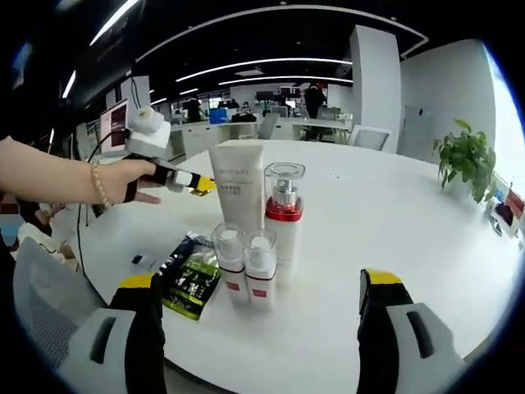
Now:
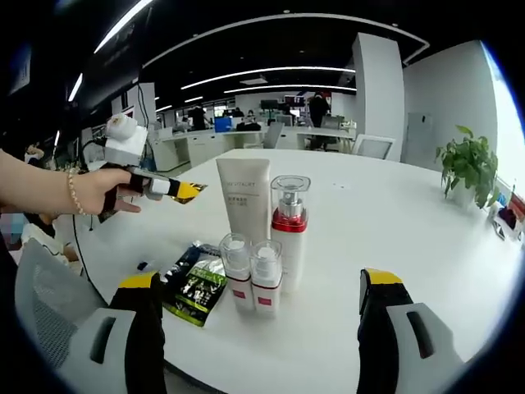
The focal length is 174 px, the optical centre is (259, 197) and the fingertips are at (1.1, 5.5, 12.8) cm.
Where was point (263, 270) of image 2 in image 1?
[257, 261]
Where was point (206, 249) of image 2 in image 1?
[200, 241]
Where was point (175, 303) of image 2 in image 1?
[170, 296]
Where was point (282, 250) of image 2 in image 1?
[276, 240]
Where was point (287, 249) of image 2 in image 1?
[281, 238]
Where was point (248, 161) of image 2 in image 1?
[241, 148]
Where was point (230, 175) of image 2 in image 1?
[223, 162]
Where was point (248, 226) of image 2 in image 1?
[241, 216]
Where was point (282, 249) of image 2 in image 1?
[276, 238]
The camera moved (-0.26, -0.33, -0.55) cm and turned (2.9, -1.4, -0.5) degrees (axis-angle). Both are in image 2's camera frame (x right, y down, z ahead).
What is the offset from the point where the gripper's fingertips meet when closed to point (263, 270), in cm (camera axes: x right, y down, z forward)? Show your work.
Same point in image 1: (257, 261)
Lens distortion: small
With the camera's turn undone = (257, 261) rotated by (-2.9, 1.4, 0.5) degrees = (261, 271)
Disparity in x = 261 − 263 = -2 px, too small to triangulate
Estimated depth ≈ 14.8 cm
Right of the camera ≈ 0.4 cm
Down from the camera ≈ 6.6 cm
From the fingertips = (right, down, depth) − fingertips = (0.4, 6.6, 14.8) − (1.1, 5.5, 12.8) = (-0.7, 1.1, 2.0) cm
Between the fingers? no
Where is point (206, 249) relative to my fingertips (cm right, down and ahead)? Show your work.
Same point in image 1: (200, 241)
Lens distortion: small
With the camera's turn undone = (200, 241) rotated by (-2.9, 1.4, 0.5) degrees = (203, 250)
Disparity in x = 203 − 206 = -3 px, too small to triangulate
Estimated depth ≈ 32.0 cm
Right of the camera ≈ -10.5 cm
Down from the camera ≈ 10.3 cm
From the fingertips = (right, down, depth) − fingertips = (-10.5, 10.3, 32.0) − (1.1, 5.5, 12.8) = (-11.6, 4.8, 19.2) cm
Between the fingers? no
